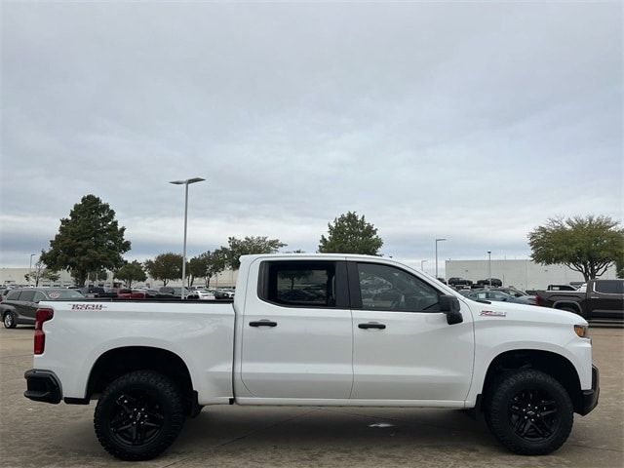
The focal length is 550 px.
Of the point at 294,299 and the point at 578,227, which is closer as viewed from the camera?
the point at 294,299

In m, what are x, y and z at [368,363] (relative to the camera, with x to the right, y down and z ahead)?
(0.53, 1.23, 5.23)

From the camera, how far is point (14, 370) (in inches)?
404

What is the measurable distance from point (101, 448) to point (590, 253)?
44392 mm

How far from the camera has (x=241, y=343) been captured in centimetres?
523

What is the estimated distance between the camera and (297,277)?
5555 mm

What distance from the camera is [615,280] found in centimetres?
2034

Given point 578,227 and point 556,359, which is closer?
point 556,359

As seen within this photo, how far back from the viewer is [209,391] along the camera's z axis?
5207 millimetres

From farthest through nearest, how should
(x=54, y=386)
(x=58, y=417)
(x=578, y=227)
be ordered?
(x=578, y=227) → (x=58, y=417) → (x=54, y=386)

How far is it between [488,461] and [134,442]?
3322 millimetres

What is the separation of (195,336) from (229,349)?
35 centimetres

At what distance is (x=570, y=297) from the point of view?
67.1 ft

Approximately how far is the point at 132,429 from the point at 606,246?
1754 inches

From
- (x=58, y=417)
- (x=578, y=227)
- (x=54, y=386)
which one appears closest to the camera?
(x=54, y=386)

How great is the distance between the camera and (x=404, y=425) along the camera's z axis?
6.54 meters

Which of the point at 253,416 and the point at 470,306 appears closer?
the point at 470,306

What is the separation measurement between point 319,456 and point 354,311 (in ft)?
4.72

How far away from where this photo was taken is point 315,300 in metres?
5.46

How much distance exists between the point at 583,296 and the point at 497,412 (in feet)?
56.5

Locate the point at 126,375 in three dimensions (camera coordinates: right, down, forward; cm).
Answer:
(-177, 136, 527)

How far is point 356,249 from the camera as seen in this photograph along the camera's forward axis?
171 ft

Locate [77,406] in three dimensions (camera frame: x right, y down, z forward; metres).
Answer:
(-3.23, 2.37, 7.60)
